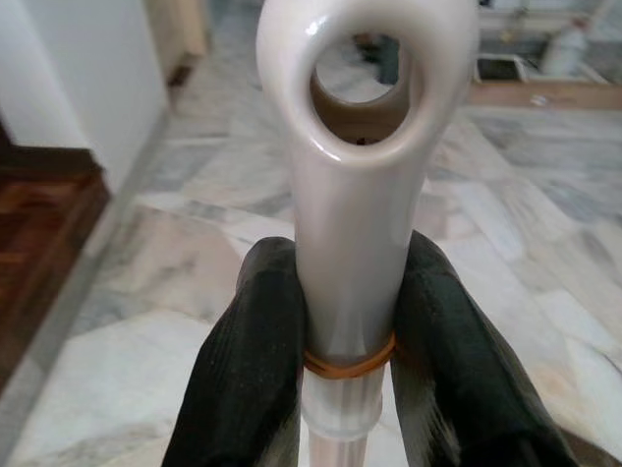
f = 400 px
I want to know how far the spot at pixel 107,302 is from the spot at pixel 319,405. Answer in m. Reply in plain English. Roughly 0.994 m in a straight line.
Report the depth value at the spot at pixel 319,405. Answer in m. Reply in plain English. I'd say 0.097 m.
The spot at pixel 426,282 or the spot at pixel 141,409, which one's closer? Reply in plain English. The spot at pixel 426,282, by the look of it.
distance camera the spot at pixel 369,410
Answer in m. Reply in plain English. I'd estimate 0.102 m.
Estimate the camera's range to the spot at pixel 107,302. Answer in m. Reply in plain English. About 0.953 m from the camera.
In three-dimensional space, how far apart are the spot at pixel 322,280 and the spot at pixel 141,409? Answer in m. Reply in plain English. Looks like 0.887 m.
